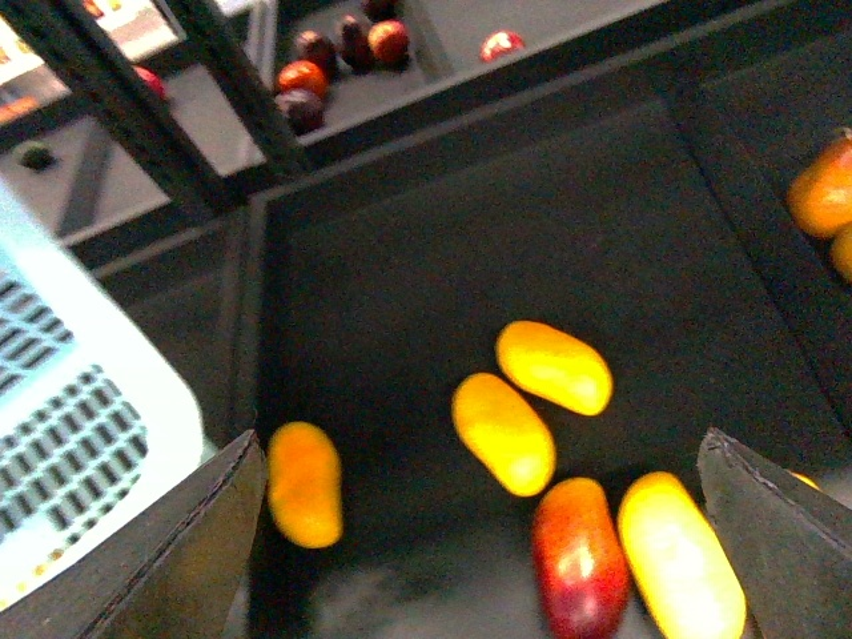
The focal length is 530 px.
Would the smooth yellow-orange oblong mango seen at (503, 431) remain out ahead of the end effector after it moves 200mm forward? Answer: Yes.
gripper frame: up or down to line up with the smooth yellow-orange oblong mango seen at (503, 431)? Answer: Down.
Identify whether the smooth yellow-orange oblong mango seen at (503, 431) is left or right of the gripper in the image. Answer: Right.
